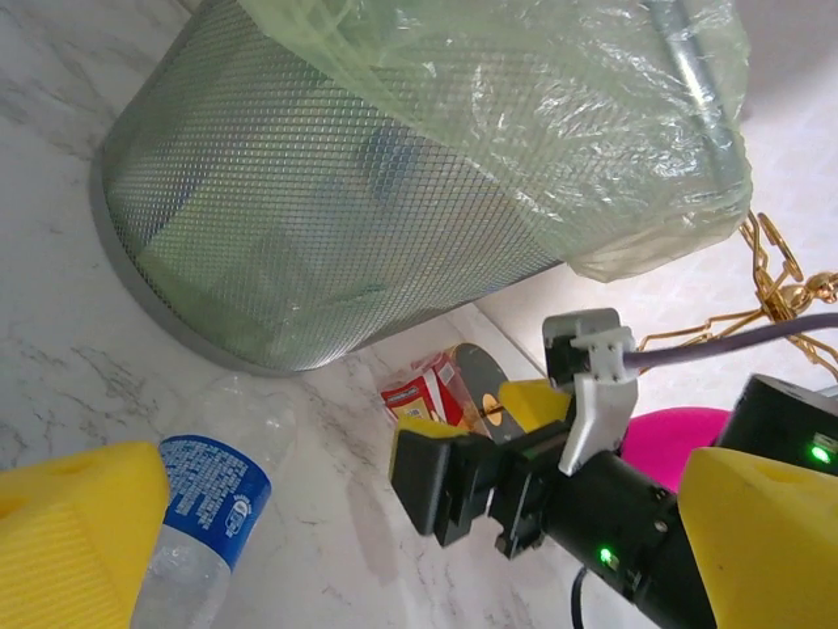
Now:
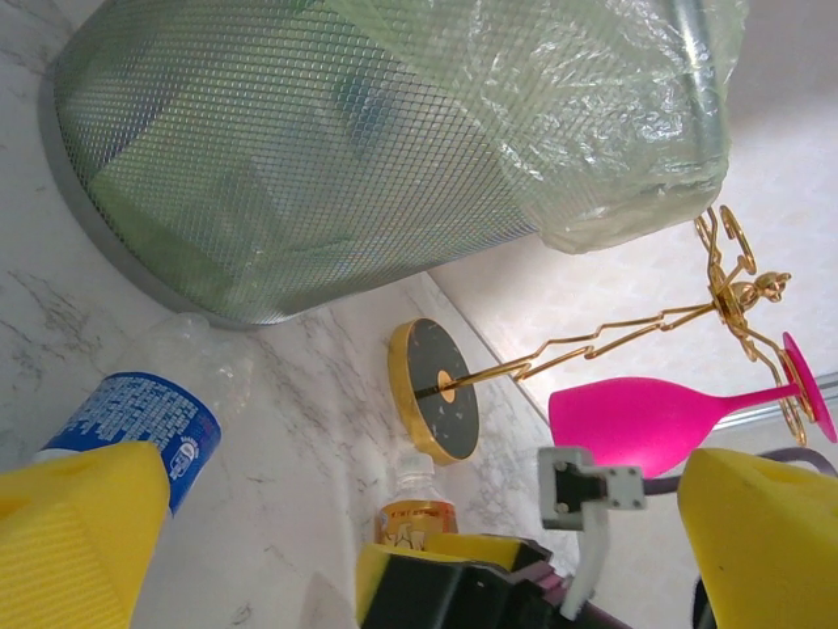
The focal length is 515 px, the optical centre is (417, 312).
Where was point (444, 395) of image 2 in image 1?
[490, 418]
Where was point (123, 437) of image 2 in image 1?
[181, 500]
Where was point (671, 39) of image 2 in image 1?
[672, 88]
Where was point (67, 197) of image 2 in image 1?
[118, 271]
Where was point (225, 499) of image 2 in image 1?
[282, 545]
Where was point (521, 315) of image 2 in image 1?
hidden
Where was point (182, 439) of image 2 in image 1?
[235, 497]
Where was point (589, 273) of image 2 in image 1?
[630, 281]
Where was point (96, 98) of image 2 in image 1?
[137, 181]
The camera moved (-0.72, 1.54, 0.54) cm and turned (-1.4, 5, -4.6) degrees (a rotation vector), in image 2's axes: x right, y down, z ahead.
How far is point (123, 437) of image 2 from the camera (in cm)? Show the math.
Same point in image 1: (181, 500)
Lens distortion: small
Corrected for the turn = (181, 500) rotated by (1.4, -5, 4.6) degrees = (112, 472)
Parallax in y = 472 - 437 = 35 px
Pixels from centre = 472 - 312 = 160 px
Depth = (focal length × move down - pixels from centre × move ahead) / parallax = (515 × 1.54 - 160 × 0.54) / 35 = (793.1 - 86.4) / 35 = 706.7 / 35 = 20.2 cm
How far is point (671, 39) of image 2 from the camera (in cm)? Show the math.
Same point in image 1: (672, 88)
Lens distortion: small
Corrected for the turn = (672, 88) rotated by (1.4, -5, 4.6) degrees = (637, 101)
Parallax in y = 101 - 39 = 62 px
Pixels from centre = 101 - 312 = -211 px
Depth = (focal length × move down - pixels from centre × move ahead) / parallax = (515 × 1.54 - (-211) × 0.54) / 62 = (793.1 - (-113.94)) / 62 = 907.04 / 62 = 14.6 cm
